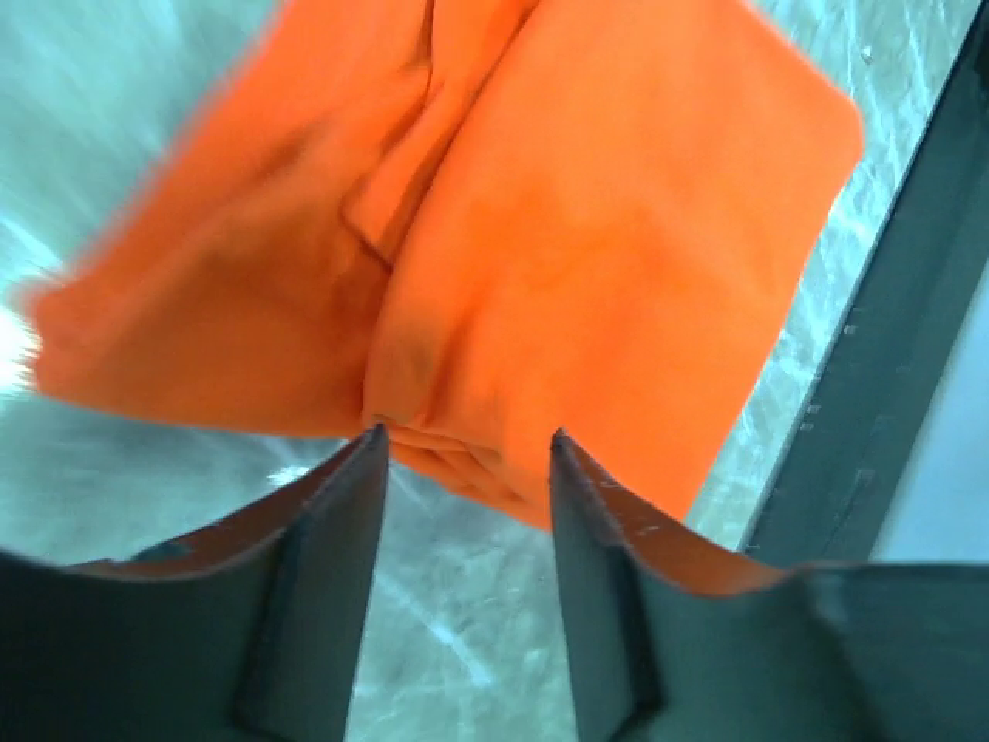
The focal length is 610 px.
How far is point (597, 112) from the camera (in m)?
0.203
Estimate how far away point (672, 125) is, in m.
0.219
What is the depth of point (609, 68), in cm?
20.6
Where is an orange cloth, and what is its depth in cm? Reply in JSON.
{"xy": [482, 224], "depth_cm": 18.7}
